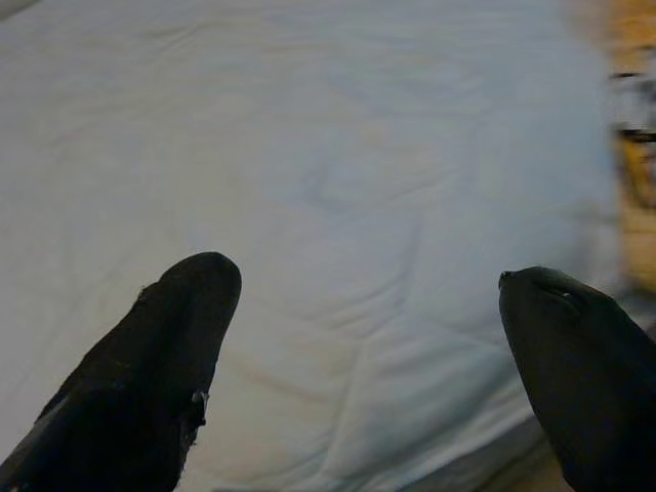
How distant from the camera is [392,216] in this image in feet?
1.054

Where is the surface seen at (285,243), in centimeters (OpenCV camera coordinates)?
(-3.6, -0.3, 32.9)

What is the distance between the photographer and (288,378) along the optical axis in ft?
0.891

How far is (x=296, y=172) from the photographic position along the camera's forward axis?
1.232 ft

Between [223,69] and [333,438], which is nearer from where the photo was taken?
[333,438]

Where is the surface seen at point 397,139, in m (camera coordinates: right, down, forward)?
(0.057, -0.095, 0.370)

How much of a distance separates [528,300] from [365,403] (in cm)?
20.0

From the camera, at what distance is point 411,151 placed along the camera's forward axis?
35.8cm

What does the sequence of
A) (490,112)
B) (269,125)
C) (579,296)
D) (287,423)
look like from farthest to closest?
(269,125), (490,112), (287,423), (579,296)

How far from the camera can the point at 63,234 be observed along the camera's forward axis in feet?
1.316

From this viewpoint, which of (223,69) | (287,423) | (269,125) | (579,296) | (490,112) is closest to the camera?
(579,296)

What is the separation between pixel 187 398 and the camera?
7.2 cm

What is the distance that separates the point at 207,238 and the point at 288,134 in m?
0.134

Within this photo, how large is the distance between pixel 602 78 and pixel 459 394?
0.285 metres

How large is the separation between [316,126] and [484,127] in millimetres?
156

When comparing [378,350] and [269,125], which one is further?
[269,125]

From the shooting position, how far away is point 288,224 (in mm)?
340

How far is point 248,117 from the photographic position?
44.8 centimetres

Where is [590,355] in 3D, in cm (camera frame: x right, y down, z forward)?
(4.2, 1.8, 6.8)

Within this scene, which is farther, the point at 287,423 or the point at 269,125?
the point at 269,125

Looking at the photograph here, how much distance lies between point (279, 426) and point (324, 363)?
47 millimetres

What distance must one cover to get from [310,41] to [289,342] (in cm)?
39.6

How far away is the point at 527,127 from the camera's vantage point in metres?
0.341
